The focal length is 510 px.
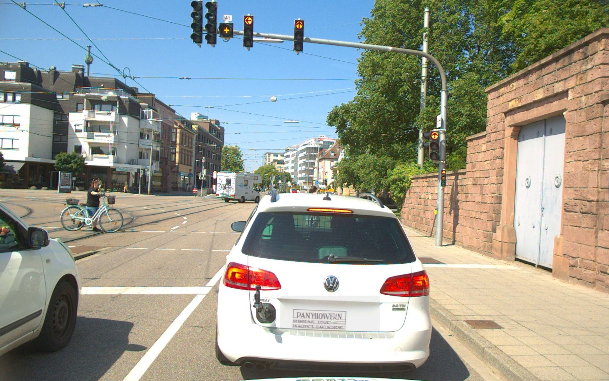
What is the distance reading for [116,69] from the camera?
18103 mm

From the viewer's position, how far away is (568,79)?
907 cm

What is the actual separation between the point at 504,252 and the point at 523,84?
3.55 meters

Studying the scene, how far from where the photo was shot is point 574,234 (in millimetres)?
8642

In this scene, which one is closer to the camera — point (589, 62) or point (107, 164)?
point (589, 62)

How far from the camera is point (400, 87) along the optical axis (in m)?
24.8

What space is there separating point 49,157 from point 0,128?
710 cm

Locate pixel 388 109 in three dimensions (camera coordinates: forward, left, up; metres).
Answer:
(23.45, -3.60, 3.42)

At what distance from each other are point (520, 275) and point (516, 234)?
2446 mm

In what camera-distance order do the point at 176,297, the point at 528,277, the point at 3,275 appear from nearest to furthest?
the point at 3,275 → the point at 176,297 → the point at 528,277

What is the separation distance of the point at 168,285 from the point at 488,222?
316 inches

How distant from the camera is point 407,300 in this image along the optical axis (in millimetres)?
3663

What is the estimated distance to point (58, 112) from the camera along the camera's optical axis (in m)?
69.7

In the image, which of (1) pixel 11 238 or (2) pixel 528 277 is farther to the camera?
(2) pixel 528 277

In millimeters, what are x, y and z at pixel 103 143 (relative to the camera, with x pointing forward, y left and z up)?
(68072, 27331, 5544)

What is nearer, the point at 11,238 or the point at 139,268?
the point at 11,238

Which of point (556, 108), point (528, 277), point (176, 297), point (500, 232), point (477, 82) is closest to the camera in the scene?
point (176, 297)

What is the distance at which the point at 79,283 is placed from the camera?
499cm

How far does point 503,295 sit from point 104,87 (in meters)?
74.5

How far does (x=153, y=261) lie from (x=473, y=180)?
851cm

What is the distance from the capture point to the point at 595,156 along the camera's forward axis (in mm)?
8157

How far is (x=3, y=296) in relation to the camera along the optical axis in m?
3.66

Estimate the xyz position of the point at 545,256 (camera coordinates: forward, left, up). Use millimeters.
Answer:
(10184, -4688, -1298)
